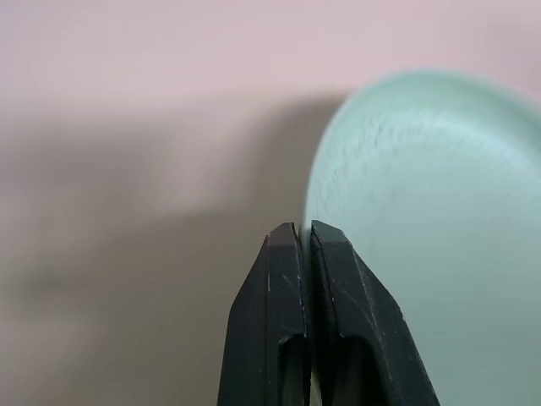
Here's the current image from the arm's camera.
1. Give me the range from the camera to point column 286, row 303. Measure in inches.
about 2.5 in
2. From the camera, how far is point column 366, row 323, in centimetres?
about 6.3 cm
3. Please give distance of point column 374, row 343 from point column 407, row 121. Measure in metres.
about 0.117 m
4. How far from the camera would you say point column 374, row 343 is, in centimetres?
about 6.0 cm
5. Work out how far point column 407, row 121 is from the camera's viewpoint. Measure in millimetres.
about 149 mm
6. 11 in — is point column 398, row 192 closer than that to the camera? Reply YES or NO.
YES
